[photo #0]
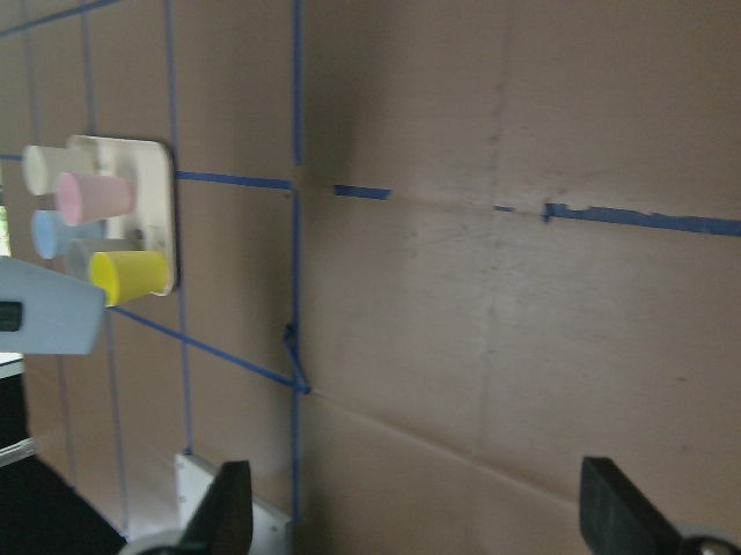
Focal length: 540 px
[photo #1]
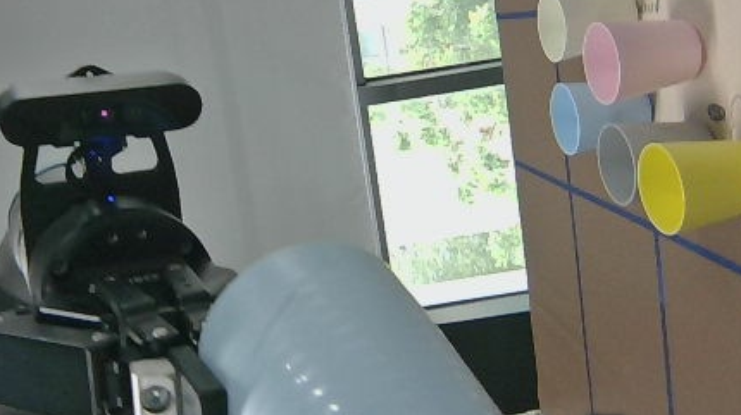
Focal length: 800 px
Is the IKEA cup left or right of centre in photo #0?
left
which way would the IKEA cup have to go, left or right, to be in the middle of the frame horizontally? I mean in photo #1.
left
